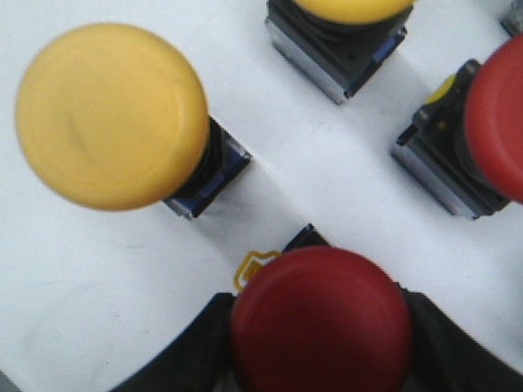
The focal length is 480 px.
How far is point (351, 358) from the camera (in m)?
0.10
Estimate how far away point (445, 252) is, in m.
0.17
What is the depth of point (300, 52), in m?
0.15
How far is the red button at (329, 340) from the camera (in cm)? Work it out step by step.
Real span ≈ 3.7 cm
Opposite edges: (232, 340), (410, 340)
Span in pixels = 410 − 232 = 178 px
Distance = focal length × real span / span in pixels = 480 × 3.7 / 178 = 10.0 cm
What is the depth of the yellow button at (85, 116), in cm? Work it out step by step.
Real span ≈ 3.8 cm
Opposite edges: (16, 116), (206, 116)
Span in pixels = 206 − 16 = 190 px
Distance = focal length × real span / span in pixels = 480 × 3.8 / 190 = 9.6 cm
